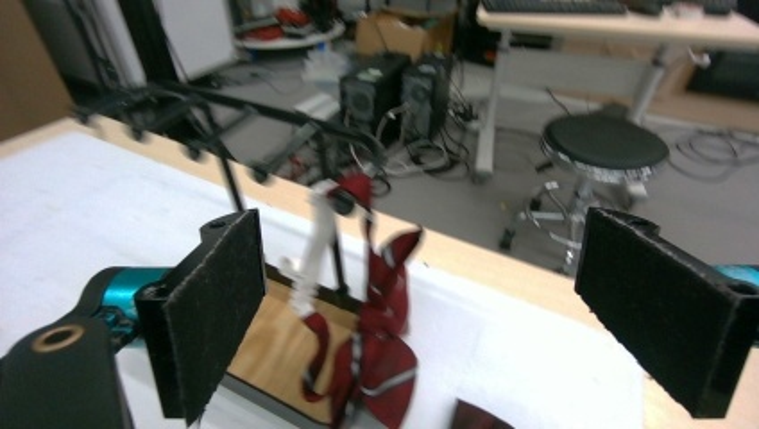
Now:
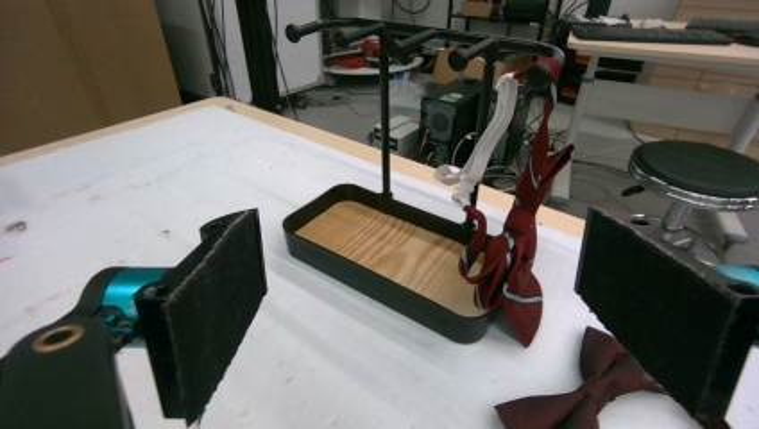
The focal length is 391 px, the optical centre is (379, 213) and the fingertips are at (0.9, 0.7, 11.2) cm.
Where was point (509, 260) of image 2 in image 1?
[355, 369]
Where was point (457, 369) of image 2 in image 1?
out of view
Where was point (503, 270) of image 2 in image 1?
[350, 381]
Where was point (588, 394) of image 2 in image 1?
out of view
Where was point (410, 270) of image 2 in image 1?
[279, 352]
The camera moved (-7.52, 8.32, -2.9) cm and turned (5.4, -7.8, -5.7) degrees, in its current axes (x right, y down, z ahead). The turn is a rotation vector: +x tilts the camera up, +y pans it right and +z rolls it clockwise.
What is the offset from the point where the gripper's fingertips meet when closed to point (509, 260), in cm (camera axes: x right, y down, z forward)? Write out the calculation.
Same point in image 1: (355, 369)
Lens distortion: small
With the camera's turn undone = (355, 369) rotated by (-5.4, 7.8, 5.7) degrees = (390, 413)
Parallax in y = 413 - 260 = 153 px
Pixels from centre = 413 - 213 = 200 px
Depth = (focal length × move down - pixels from centre × move ahead) / parallax = (391 × 8.32 - 200 × (-2.9)) / 153 = (3253.12 - (-580)) / 153 = 3833.12 / 153 = 25.1 cm
Right of the camera = (x - centre x) × depth / focal length = (509 - 379) × 25.1 / 391 = 8.3 cm
Down from the camera = (y - centre y) × depth / focal length = (260 - 213) × 25.1 / 391 = 3.0 cm
Offset = (right, down, depth) - fingertips = (8.3, 3.0, 25.1) - (0.9, 0.7, 11.2) = (7.4, 2.3, 13.9) cm
Between the fingers? no
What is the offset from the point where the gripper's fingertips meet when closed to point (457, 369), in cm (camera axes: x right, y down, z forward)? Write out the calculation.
Same point in image 1: out of view, so can't triangulate
Depth ≈ 26.5 cm
Right of the camera = (x - centre x) × depth / focal length = (457 - 379) × 26.5 / 391 = 5.3 cm
Down from the camera = (y - centre y) × depth / focal length = (369 - 213) × 26.5 / 391 = 10.6 cm
Offset = (right, down, depth) - fingertips = (5.3, 10.6, 26.5) - (0.9, 0.7, 11.2) = (4.4, 9.9, 15.3) cm
Between the fingers? no
